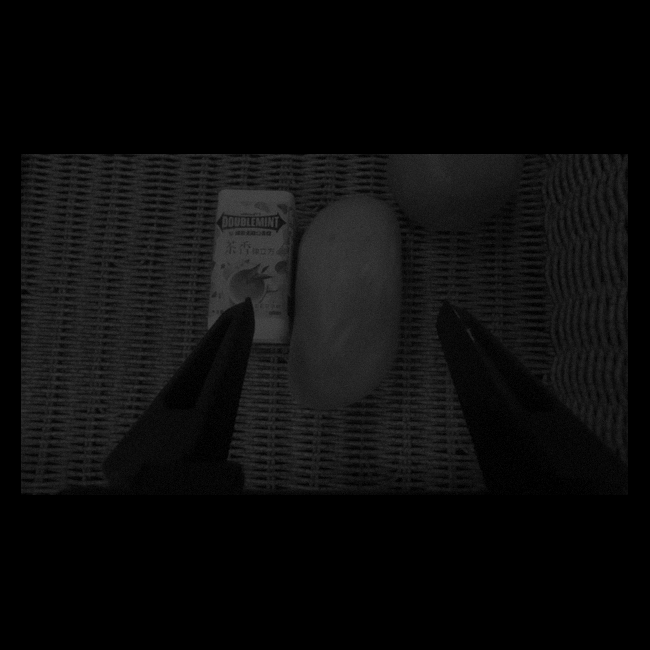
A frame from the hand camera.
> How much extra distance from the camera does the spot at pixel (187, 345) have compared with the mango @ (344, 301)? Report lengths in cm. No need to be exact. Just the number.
5
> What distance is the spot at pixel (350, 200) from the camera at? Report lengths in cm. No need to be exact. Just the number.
16
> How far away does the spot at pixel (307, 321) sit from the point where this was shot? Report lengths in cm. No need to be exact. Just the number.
16
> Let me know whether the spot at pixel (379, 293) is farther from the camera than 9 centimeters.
Yes
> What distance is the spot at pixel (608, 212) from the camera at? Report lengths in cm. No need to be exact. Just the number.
17
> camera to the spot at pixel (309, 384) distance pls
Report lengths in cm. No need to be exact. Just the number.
16
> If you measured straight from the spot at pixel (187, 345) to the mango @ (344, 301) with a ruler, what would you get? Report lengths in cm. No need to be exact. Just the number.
11
